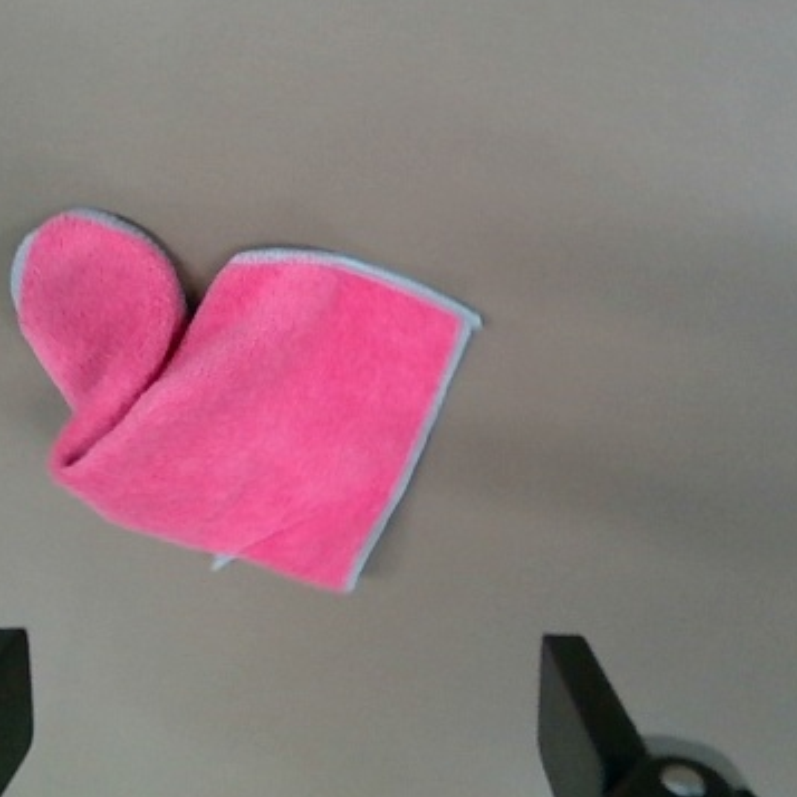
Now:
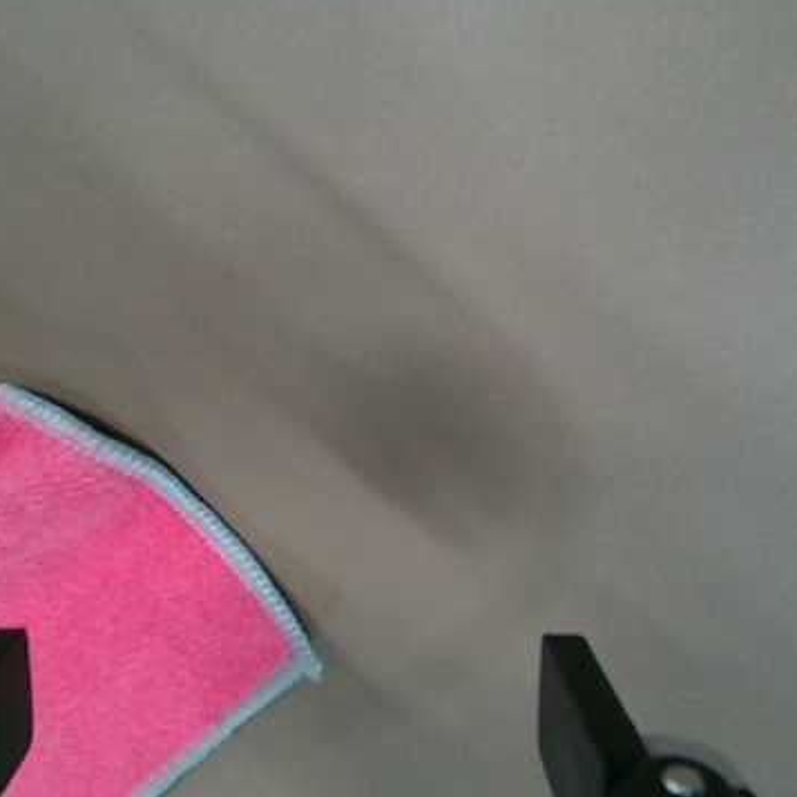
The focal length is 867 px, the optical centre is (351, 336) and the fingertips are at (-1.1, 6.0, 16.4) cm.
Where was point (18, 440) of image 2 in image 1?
[264, 276]
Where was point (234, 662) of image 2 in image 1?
[431, 347]
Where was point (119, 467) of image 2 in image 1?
[323, 265]
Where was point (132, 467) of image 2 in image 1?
[330, 261]
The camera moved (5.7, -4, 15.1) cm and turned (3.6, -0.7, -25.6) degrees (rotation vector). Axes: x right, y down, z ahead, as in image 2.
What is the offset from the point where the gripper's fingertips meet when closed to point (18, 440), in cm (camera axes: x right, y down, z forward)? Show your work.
Match in image 1: (264, 276)
Lens distortion: small
Corrected for the turn = (264, 276) rotated by (-3.6, 0.7, 25.6) degrees = (297, 300)
Shift in x = 297 - 18 = 279 px
Pixels from centre = 297 - 351 = -54 px
Depth = (focal length * move right - pixels from centre * move ahead) / shift = (867 * 5.7 - (-54) * 15.1) / 279 = (4941.9 - (-815.4)) / 279 = 5757.3 / 279 = 20.6 cm
Right of the camera = (x - centre x) * depth / focal length = (18 - 351) * 20.6 / 867 = -7.9 cm
Down from the camera = (y - centre y) * depth / focal length = (440 - 336) * 20.6 / 867 = 2.5 cm
Offset = (right, down, depth) - fingertips = (-7.9, 2.5, 20.6) - (-1.1, 6.0, 16.4) = (-6.8, -3.5, 4.2) cm
Between the fingers? no
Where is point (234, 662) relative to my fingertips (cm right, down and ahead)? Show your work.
Match in image 1: (431, 347)
Lens distortion: small
Corrected for the turn = (431, 347) rotated by (-3.6, 0.7, 25.6) degrees = (417, 436)
Shift in y = 436 - 662 = -226 px
Pixels from centre = 436 - 336 = 100 px
Depth = (focal length * move down - pixels from centre * move ahead) / shift = (867 * (-4) - 100 * 15.1) / (-226) = (-3468 - 1510) / (-226) = -4978 / (-226) = 22.0 cm
Right of the camera = (x - centre x) * depth / focal length = (234 - 351) * 22.0 / 867 = -3.0 cm
Down from the camera = (y - centre y) * depth / focal length = (662 - 336) * 22.0 / 867 = 8.3 cm
Offset = (right, down, depth) - fingertips = (-3.0, 8.3, 22.0) - (-1.1, 6.0, 16.4) = (-1.9, 2.3, 5.6) cm
Between the fingers? no
